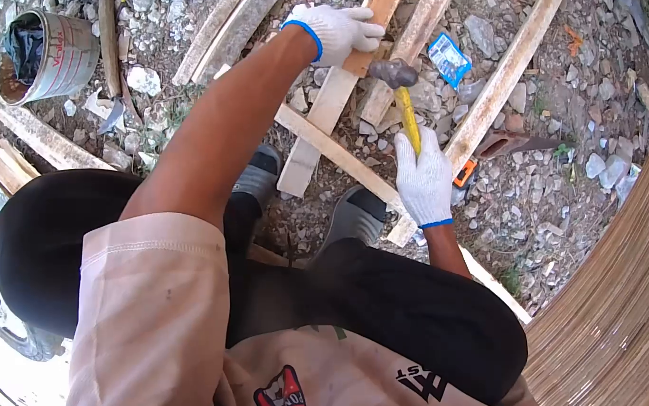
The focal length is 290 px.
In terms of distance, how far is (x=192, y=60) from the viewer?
42.0 centimetres

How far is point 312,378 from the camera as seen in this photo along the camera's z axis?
0.20 meters

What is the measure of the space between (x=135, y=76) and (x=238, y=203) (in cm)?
33.6

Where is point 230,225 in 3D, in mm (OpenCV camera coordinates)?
(-172, 40, 517)

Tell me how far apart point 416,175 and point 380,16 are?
27.5 cm

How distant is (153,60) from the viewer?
450 millimetres

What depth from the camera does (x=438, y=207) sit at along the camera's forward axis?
0.39 meters

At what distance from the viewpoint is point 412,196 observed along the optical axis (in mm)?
391

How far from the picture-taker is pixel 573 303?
0.63 metres

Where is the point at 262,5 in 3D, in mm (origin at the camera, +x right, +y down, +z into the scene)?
(-106, -333, 404)

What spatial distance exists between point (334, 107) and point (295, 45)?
219 mm

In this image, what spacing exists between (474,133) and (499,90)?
11.2 cm

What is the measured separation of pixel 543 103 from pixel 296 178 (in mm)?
655

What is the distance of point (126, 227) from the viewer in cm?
14.1

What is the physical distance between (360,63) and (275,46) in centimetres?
23.2

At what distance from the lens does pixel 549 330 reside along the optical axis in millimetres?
648

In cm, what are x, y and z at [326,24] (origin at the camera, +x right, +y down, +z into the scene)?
(0.1, -22.3, 31.7)

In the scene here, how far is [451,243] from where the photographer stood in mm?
385
